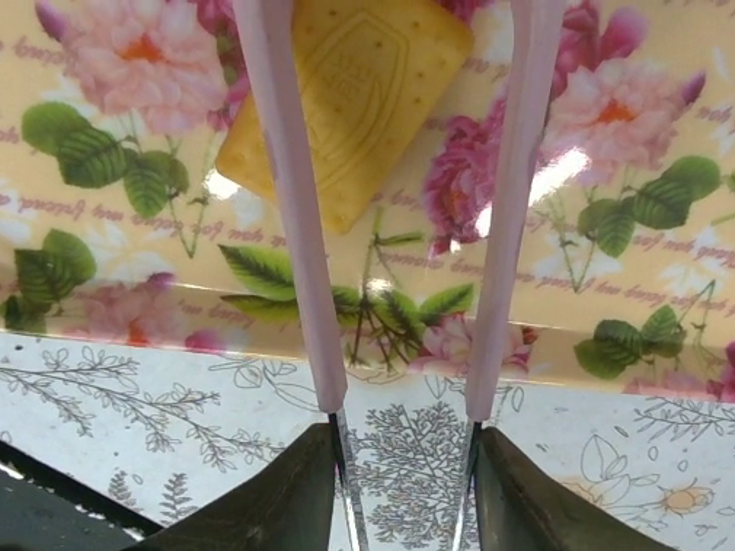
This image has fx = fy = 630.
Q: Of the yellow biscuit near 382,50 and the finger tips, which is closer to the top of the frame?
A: the yellow biscuit near 382,50
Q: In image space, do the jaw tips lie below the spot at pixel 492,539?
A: no
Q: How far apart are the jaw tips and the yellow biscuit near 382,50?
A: 0.084m
